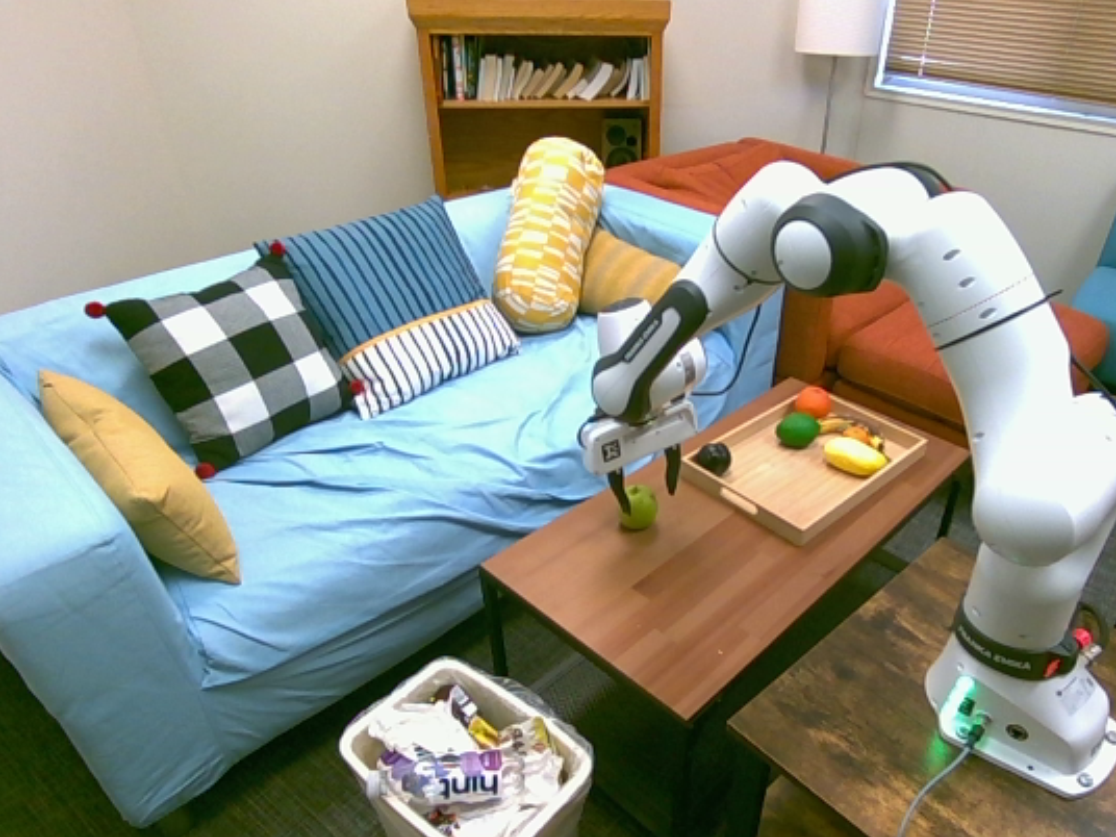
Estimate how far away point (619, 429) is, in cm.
129.0
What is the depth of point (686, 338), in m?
1.030
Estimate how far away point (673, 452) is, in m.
1.372
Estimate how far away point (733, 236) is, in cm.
95.5
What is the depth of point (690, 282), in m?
1.003
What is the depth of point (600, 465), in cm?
129.6
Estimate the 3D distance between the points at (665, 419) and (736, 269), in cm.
39.9
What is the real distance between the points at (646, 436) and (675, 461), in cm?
8.6
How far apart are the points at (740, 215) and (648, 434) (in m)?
0.457
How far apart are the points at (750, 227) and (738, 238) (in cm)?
2.2
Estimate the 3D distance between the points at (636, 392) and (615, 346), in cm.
14.0
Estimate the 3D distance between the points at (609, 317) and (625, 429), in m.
0.184
